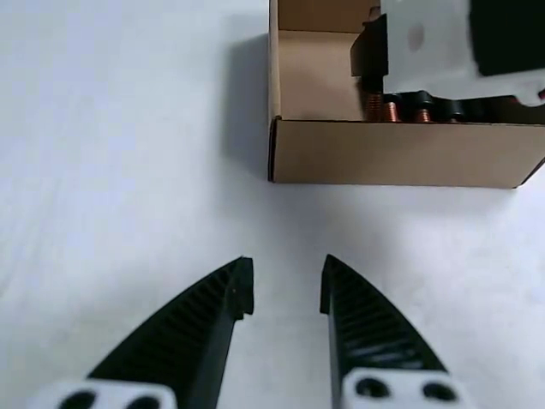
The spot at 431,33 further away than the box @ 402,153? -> Nope
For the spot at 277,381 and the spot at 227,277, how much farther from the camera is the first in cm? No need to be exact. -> About 5 centimeters
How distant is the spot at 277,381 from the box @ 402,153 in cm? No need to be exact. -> About 13 centimeters
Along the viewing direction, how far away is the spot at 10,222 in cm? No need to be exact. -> About 21 centimeters
